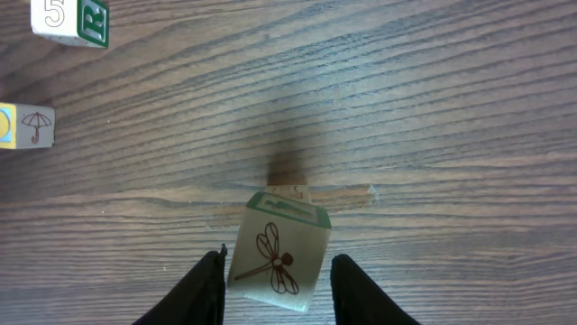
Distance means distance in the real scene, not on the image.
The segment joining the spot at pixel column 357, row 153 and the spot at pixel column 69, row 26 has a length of 20.6 centimeters.
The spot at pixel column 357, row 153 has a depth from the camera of 21.0 centimeters.
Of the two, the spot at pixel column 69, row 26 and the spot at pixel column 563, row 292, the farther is the spot at pixel column 563, row 292.
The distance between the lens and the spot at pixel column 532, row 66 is 19.7 centimeters.
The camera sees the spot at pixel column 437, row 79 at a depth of 20.2 centimeters.
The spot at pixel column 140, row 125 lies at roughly 21.8 centimeters from the camera.
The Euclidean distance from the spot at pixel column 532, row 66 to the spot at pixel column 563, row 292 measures 16.5 centimeters.
